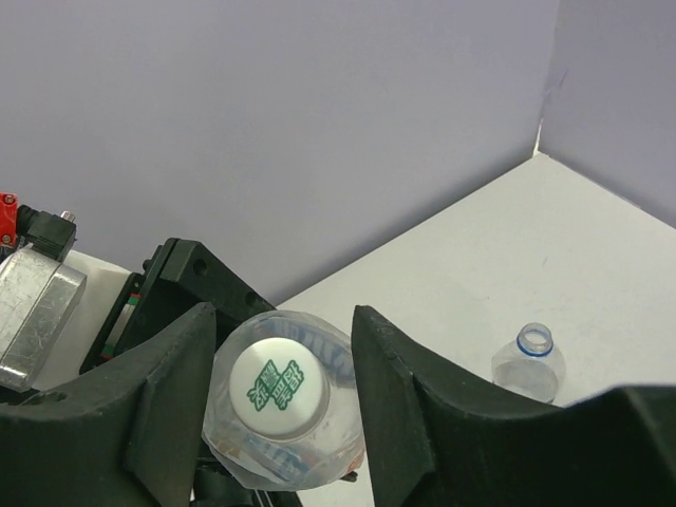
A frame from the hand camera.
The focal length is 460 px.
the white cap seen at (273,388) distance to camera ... 5.6 inches.
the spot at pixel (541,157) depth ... 36.2 inches.
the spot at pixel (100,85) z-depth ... 17.6 inches.
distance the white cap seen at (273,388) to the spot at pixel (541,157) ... 35.7 inches.
